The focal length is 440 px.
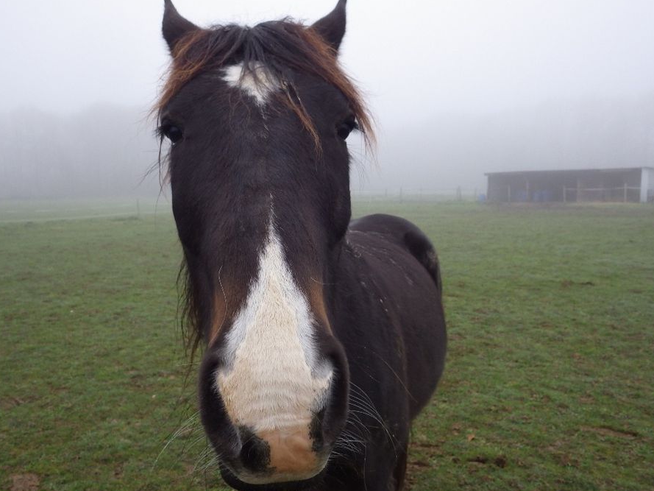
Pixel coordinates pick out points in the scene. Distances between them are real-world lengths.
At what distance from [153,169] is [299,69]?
3.71ft

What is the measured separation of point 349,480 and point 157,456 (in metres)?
2.54

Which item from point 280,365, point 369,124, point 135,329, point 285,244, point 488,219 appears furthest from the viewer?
point 488,219

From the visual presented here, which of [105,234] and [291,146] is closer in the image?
[291,146]

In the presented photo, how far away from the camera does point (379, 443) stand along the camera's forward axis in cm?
222

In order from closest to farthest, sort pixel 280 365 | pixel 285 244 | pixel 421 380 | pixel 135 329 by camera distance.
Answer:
pixel 280 365
pixel 285 244
pixel 421 380
pixel 135 329

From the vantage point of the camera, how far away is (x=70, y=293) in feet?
31.4

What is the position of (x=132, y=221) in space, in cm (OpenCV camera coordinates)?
(-1230, -149, 2726)

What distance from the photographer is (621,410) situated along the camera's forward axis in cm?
460

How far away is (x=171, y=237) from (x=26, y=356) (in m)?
13.6

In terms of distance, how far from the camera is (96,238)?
18.9 m

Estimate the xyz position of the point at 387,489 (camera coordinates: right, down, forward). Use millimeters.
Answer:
(328, 1334, 2394)

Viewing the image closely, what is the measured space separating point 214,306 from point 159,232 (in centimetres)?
2137

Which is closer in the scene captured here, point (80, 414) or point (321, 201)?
point (321, 201)

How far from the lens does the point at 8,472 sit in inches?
142

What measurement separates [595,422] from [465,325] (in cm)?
302

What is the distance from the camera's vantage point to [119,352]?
6226mm

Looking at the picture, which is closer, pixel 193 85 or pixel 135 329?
pixel 193 85

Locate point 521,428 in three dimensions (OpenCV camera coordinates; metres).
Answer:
(1.87, 1.77, 4.30)

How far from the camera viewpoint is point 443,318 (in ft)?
14.2

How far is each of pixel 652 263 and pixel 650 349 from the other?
708cm

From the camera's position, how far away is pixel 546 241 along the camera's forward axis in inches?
644

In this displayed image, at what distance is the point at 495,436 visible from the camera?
4.18 meters
